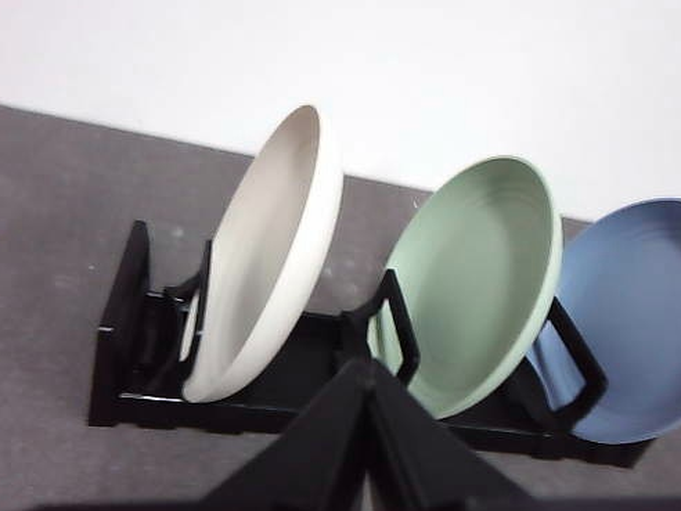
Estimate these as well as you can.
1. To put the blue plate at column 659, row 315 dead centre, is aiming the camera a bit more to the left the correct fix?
No.
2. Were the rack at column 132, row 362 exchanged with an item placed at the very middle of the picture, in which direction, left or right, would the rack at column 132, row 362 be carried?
Right.
